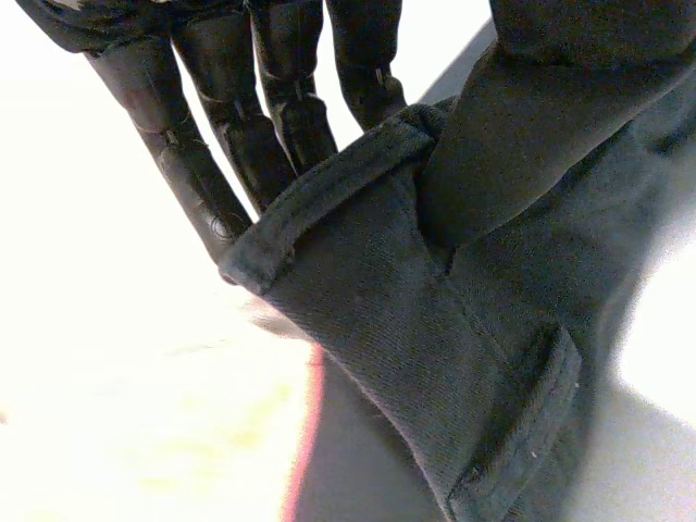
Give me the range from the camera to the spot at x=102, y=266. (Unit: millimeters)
Roughly 586mm
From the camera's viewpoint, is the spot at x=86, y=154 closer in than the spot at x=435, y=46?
Yes
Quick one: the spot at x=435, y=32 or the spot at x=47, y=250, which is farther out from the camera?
The spot at x=435, y=32
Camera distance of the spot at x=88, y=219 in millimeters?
Roughly 568mm
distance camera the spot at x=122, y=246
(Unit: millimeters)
Roughly 591mm
